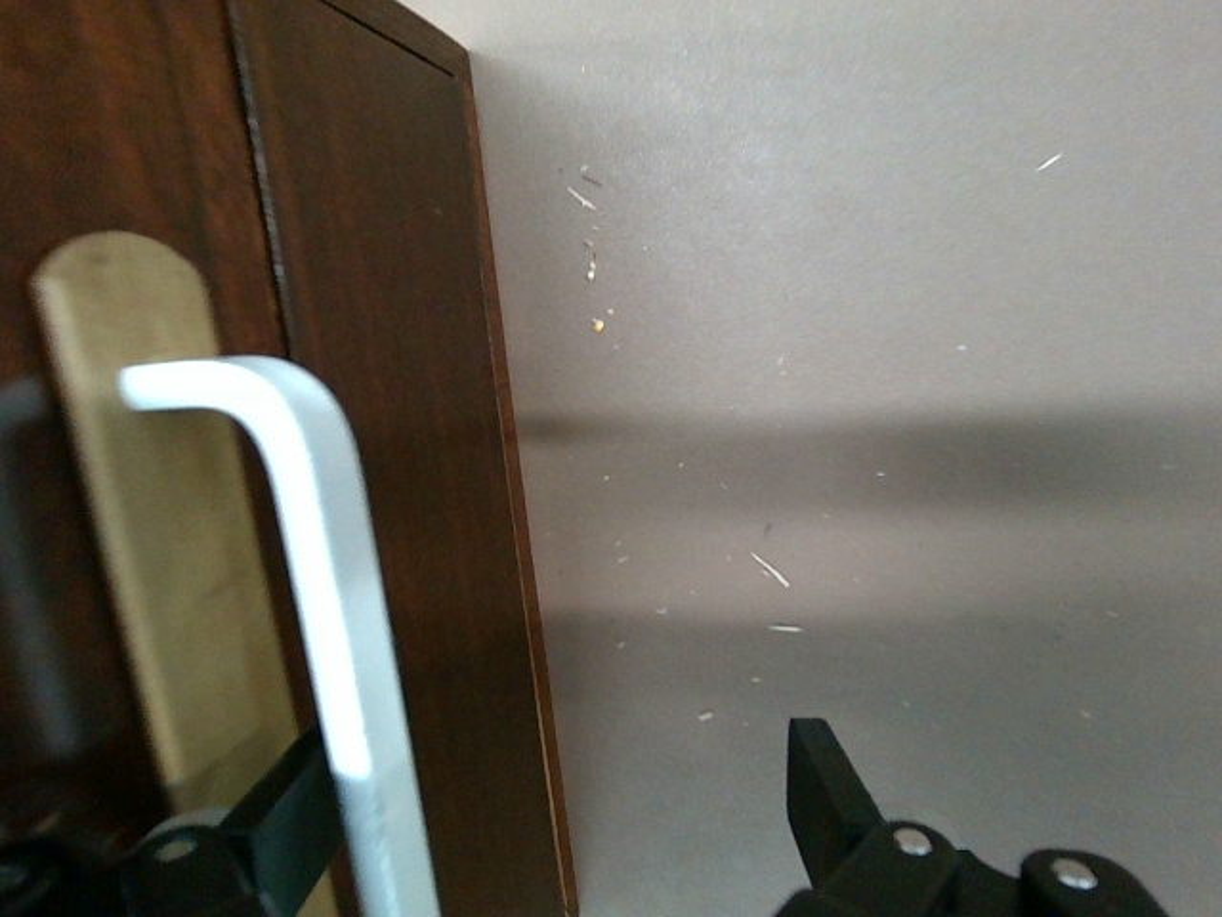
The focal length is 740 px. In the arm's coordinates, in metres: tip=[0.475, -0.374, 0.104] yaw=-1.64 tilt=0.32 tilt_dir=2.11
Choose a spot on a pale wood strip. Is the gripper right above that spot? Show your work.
Pale wood strip: pixel (136, 516)
Going straight down, the gripper lands at: (670, 555)
Offset right in the picture ≈ -0.057 m
Offset up in the picture ≈ 0.065 m
Picture right, in the arm's axes = (cos(yaw), sin(yaw)) = (cos(-1.64), sin(-1.64)) = (-0.069, -0.998)
Picture up, in the arm's axes = (-sin(yaw), cos(yaw)) = (0.998, -0.069)
Move = offset right × picture right + offset up × picture up = -0.057 × (-0.069, -0.998) + 0.065 × (0.998, -0.069) = (0.069, 0.052) m
Goal = tip + move = (0.475, -0.374) + (0.069, 0.052) = (0.544, -0.322) m
Distance to move = √(0.069² + 0.052²) = 0.086 m
Lined up (within 0.02 m)? 0.086 ≥ 0.02, so no
